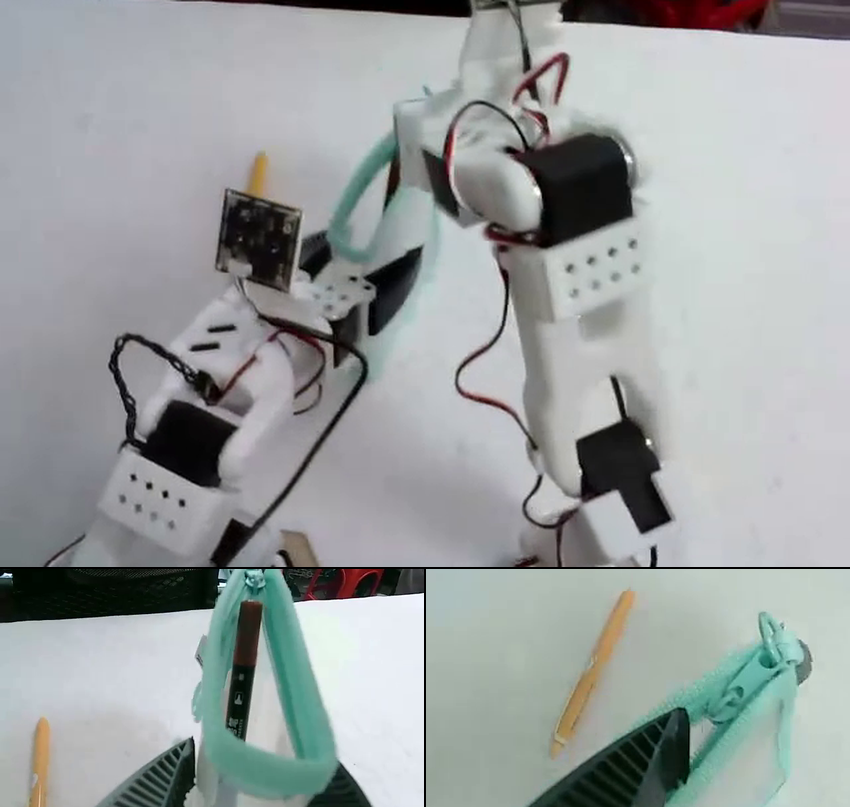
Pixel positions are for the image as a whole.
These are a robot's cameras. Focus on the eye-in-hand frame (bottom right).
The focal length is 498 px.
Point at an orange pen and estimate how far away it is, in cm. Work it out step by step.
Position in the image: (593, 671)
Endpoints: (551, 757), (632, 592)
Size in the image = sqrt((632 - 551)^2 + (757 - 592)^2) = 184 px
True size: about 13.7 cm
Distance from the camera = focal length * true size / size in the image = 498 * 13.7 / 184 = 37.1 cm
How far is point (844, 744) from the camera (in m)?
0.336
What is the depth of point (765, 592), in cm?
38.1
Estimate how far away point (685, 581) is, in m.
0.393
